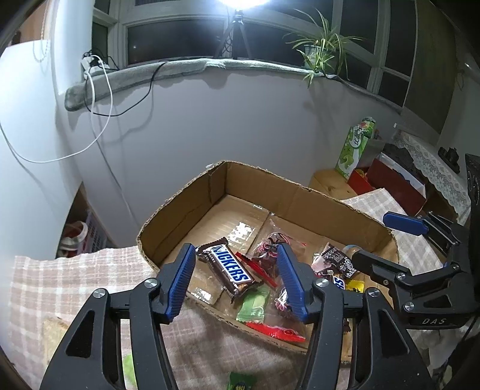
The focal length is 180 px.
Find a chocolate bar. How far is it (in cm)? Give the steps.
Location: (215, 253)
Edge pixels: (215, 276), (237, 259)
Size in the image = sqrt((237 - 215)^2 + (276 - 259)^2) = 28 px
Actual size ≈ 2.8 cm
Distance from the camera = focal length * actual size / size in the image = 180 * 2.8 / 28 = 18.0 cm
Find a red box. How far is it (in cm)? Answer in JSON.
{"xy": [382, 176], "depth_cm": 58.7}
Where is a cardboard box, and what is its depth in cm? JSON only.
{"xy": [230, 201], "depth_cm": 27.2}
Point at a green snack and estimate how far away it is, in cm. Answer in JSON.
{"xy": [252, 310], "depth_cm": 14.7}
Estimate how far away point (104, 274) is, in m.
0.169
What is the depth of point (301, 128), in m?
0.621
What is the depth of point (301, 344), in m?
0.130
